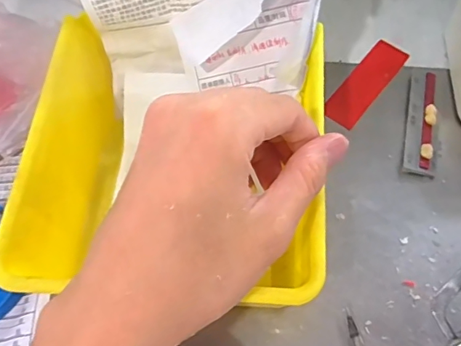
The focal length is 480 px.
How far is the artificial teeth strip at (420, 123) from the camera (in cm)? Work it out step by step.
Edges: (425, 72), (417, 175)
Real size ≈ 7.1 cm
Size in pixels = √((425 − 417)² + (175 − 72)²) = 103 px
Distance from the camera = focal length × real size / size in pixels = 480 × 7.1 / 103 = 33.1 cm
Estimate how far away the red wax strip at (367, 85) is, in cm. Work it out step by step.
Edges: (395, 46), (333, 122)
Real size ≈ 7.1 cm
Size in pixels = √((395 − 333)² + (122 − 46)²) = 98 px
Distance from the camera = focal length × real size / size in pixels = 480 × 7.1 / 98 = 34.8 cm
